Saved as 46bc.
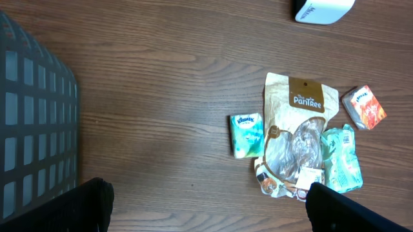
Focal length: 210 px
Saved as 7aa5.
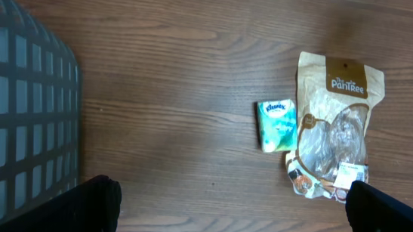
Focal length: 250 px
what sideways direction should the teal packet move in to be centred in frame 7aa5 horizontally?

left

